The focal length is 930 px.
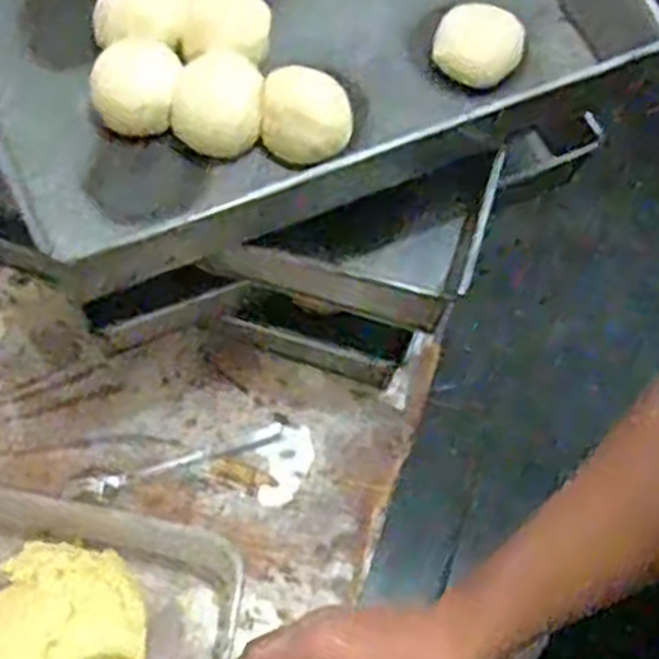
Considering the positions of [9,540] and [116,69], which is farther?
[9,540]

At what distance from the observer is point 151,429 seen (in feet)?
2.44

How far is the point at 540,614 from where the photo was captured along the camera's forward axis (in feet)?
1.53

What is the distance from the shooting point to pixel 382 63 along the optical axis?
0.68 m

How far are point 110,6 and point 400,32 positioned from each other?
20.4 cm

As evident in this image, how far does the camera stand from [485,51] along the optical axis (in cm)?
65.9

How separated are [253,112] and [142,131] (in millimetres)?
75

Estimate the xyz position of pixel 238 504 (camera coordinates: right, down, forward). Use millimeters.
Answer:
(-72, 139, 723)

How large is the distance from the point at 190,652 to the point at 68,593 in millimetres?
117

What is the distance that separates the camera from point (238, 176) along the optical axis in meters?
0.64

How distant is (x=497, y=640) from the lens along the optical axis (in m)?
0.47

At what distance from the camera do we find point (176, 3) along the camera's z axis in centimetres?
64.5

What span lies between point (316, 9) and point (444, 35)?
95 millimetres

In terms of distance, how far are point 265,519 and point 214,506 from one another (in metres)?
0.04

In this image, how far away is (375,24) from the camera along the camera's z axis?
0.70 meters

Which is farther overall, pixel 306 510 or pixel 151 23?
pixel 306 510

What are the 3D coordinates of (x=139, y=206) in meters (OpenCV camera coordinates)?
(-0.127, -0.081, 0.625)

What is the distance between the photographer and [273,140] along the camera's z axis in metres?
0.62

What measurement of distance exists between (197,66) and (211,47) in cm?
1.7

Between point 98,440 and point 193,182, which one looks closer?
point 193,182

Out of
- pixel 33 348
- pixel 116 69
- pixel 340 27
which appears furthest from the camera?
pixel 33 348

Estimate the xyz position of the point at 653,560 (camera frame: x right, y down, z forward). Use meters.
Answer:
(0.155, 0.111, 0.450)

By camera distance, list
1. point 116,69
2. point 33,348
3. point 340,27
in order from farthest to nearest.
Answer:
1. point 33,348
2. point 340,27
3. point 116,69
